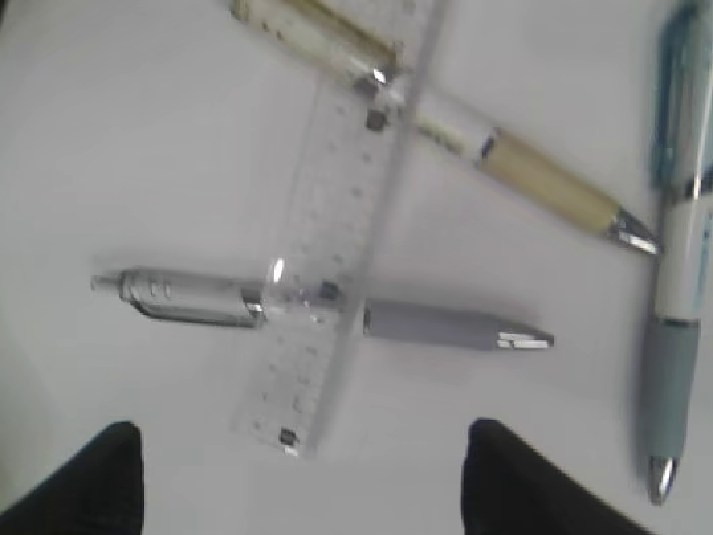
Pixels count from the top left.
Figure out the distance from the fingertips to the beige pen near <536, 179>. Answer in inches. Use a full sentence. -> The Euclidean distance from the gripper fingertips to the beige pen near <536, 179> is 4 inches.
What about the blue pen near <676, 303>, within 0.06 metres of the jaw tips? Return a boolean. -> False
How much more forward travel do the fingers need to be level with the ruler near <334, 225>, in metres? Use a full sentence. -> To be level with the ruler near <334, 225>, the gripper must still advance 0.10 metres.
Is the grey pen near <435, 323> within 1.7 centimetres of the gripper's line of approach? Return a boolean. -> False
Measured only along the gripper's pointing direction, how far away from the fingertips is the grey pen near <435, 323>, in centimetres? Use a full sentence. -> Looking down the gripper's axis, the fingertips are behind the grey pen near <435, 323> by 8 centimetres.
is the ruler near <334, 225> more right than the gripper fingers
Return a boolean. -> True
